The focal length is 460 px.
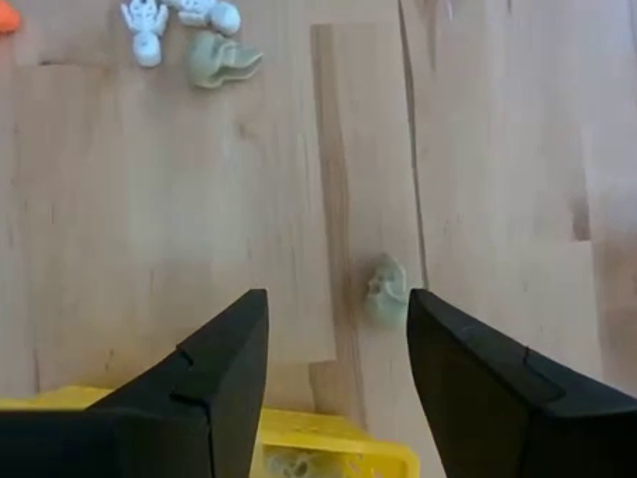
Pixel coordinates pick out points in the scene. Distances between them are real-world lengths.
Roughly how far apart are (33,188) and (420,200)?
0.174m

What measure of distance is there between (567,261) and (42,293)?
0.798ft

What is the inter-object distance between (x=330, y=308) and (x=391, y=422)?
2.38 inches

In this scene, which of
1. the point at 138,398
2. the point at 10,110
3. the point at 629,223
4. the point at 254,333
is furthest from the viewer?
the point at 629,223

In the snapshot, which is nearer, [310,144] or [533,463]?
[533,463]

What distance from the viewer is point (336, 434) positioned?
0.538 feet

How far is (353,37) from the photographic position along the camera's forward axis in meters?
0.214

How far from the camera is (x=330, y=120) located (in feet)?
0.696

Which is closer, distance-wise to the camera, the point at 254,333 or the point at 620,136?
the point at 254,333

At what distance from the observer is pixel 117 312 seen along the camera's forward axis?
7.83 inches

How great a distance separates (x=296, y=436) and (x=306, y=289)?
70 millimetres

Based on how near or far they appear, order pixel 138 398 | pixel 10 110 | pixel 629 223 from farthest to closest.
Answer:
pixel 629 223, pixel 10 110, pixel 138 398

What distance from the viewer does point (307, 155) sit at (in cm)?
21.1

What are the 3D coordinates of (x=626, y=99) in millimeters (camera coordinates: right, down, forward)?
(153, -70, 232)

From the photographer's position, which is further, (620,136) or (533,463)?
(620,136)

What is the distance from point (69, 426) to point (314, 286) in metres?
0.177

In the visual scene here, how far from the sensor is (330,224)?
0.694 feet

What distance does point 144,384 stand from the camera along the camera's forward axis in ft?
0.207

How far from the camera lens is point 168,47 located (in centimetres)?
20.3

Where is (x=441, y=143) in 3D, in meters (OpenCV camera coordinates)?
(0.058, -0.045, 0.219)

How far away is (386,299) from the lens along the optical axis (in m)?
0.214

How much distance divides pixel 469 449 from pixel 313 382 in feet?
0.453

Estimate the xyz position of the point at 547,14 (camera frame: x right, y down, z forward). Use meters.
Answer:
(0.112, -0.110, 0.227)
